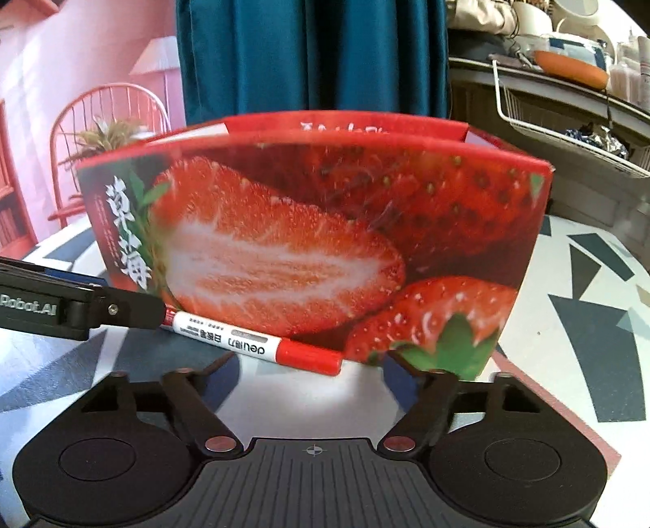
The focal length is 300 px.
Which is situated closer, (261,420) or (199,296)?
(261,420)

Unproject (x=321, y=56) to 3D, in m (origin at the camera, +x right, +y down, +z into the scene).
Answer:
(0.018, -0.391, 0.415)

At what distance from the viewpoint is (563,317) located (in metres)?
0.191

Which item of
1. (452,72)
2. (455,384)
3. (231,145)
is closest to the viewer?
(455,384)

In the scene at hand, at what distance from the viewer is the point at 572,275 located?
24.0 cm

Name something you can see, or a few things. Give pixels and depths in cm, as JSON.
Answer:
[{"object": "red chair", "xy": [108, 116], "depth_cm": 65.4}]

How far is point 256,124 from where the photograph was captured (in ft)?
1.085

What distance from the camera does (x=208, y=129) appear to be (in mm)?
315

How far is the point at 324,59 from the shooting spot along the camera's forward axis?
0.417m

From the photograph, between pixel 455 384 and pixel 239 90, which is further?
pixel 239 90

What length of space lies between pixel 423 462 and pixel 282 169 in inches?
4.66

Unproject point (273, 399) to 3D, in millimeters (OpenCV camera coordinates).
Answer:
(-21, 64, 158)

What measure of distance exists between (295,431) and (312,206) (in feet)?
0.357

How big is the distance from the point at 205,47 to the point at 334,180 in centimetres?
49.7

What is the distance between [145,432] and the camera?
0.055 metres

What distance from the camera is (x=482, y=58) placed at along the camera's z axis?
424 mm

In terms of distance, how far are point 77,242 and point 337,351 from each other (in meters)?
0.426

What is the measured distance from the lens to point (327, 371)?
167 millimetres
